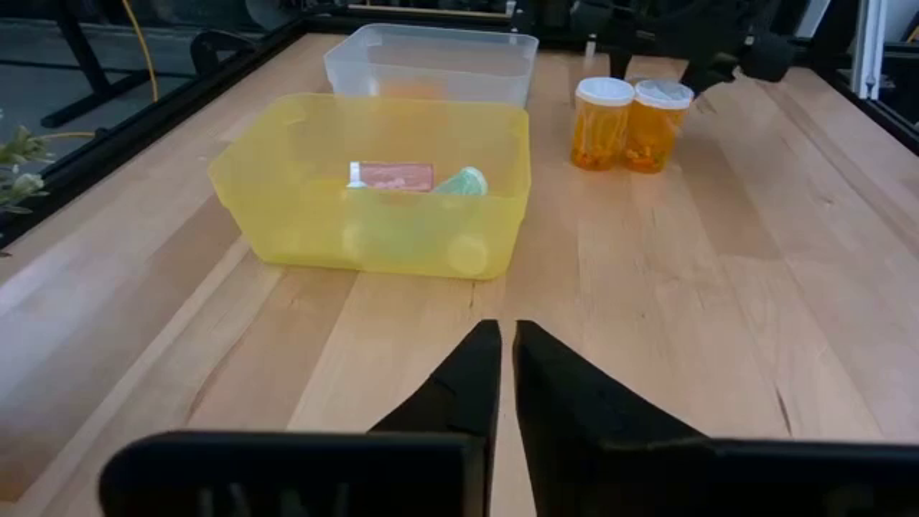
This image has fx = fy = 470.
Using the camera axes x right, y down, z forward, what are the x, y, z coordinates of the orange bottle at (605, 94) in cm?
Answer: [11.5, -13.7, 37.5]
